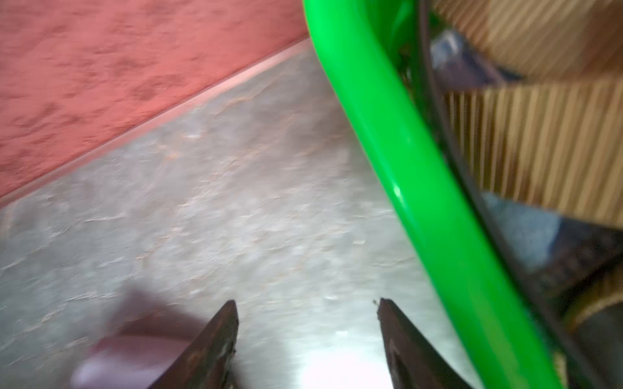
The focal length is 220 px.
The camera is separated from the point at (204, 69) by 19.0 cm.
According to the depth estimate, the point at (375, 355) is 15.3 cm from the camera.
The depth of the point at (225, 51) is 18.1 cm.
